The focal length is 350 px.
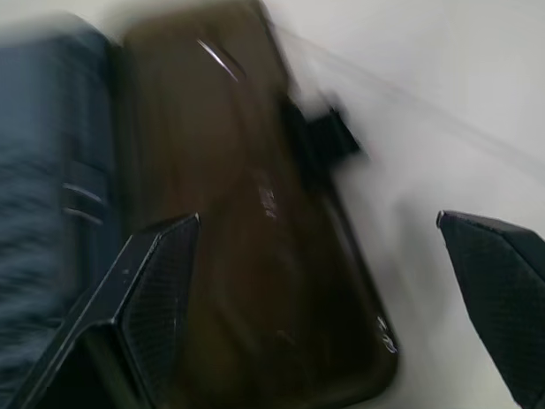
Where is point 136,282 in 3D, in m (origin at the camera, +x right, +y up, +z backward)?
(-0.025, -0.014, -0.063)

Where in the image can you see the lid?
(238, 221)

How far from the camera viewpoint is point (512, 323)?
0.070 meters

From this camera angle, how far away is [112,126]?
0.569ft

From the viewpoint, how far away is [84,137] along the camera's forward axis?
6.22 inches

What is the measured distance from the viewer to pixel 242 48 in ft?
0.612

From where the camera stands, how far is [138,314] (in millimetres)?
61

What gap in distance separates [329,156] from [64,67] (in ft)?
0.457

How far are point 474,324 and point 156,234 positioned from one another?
0.079 metres

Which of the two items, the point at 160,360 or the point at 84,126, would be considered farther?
the point at 84,126

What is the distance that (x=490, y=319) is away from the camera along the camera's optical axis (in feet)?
0.258

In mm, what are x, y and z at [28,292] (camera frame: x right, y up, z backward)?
(-90, -33, -127)

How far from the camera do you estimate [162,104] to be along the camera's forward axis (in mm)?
180

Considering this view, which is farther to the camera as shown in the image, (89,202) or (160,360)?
(89,202)

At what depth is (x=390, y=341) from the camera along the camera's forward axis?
12.8 centimetres

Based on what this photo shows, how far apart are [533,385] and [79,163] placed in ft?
0.550

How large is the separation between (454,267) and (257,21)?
16.7 centimetres
